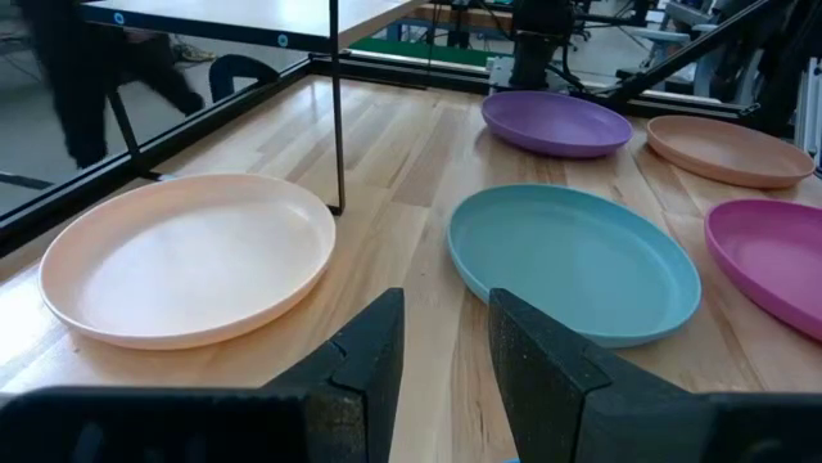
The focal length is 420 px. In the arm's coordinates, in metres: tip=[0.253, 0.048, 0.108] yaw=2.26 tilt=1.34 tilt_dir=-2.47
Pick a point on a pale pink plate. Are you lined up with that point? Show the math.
Pale pink plate: pixel (194, 259)
Spot straight below the gripper: below the picture
Offset right in the picture ≈ -0.164 m
Offset up in the picture ≈ 0.162 m
Picture right, in the arm's axes = (cos(yaw), sin(yaw)) = (cos(2.26), sin(2.26)) = (-0.636, 0.772)
Picture up, in the arm's axes = (-sin(yaw), cos(yaw)) = (-0.772, -0.636)
Move = offset right × picture right + offset up × picture up = -0.164 × (-0.636, 0.772) + 0.162 × (-0.772, -0.636) = (-0.021, -0.230) m
Goal = tip + move = (0.253, 0.048) + (-0.021, -0.230) = (0.232, -0.182) m
Length of the move = √((-0.021)² + (-0.230)²) = 0.231 m
Lined up (within 0.02 m)? 0.231 ≥ 0.02, so no
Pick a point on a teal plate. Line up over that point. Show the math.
Teal plate: pixel (572, 259)
Spot straight below the gripper: below the picture
Offset right in the picture ≈ 0.124 m
Offset up in the picture ≈ 0.187 m
Picture right, in the arm's axes = (cos(yaw), sin(yaw)) = (cos(2.26), sin(2.26)) = (-0.636, 0.772)
Picture up, in the arm's axes = (-sin(yaw), cos(yaw)) = (-0.772, -0.636)
Move = offset right × picture right + offset up × picture up = 0.124 × (-0.636, 0.772) + 0.187 × (-0.772, -0.636) = (-0.223, -0.023) m
Goal = tip + move = (0.253, 0.048) + (-0.223, -0.023) = (0.030, 0.025) m
Length of the move = √((-0.223)² + (-0.023)²) = 0.224 m
Lined up already (within 0.02 m)? 0.224 ≥ 0.02, so no
